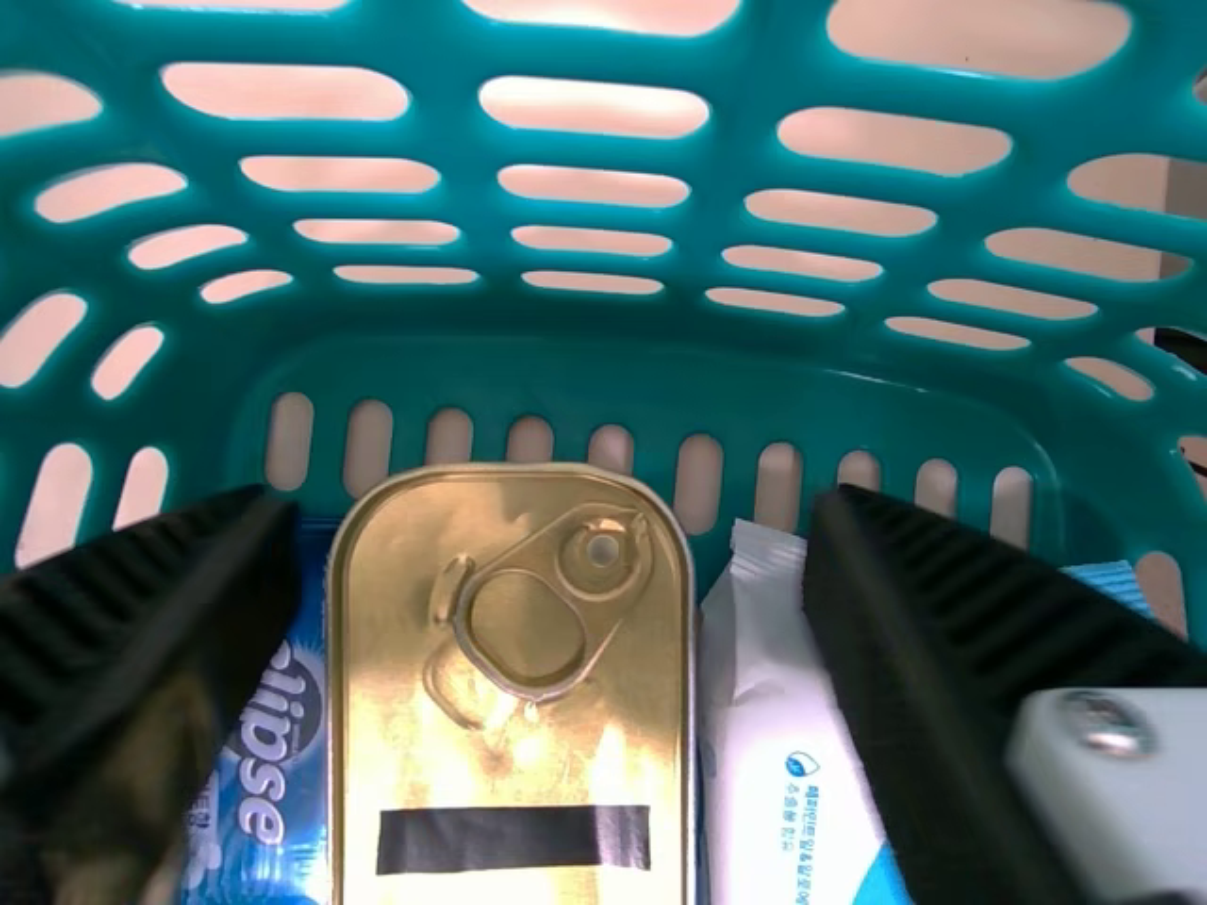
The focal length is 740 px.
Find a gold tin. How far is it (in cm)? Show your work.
Pixel: (515, 755)
Opposite edges: (329, 684), (693, 684)
Apparent size = 693 − 329 = 364 px
Actual size ≈ 5.7 cm
Distance from the camera = focal length × actual size ÷ apparent size = 740 × 5.7 ÷ 364 = 11.6 cm
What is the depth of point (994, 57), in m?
0.18
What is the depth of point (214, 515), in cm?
10.6
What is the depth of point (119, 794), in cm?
7.1
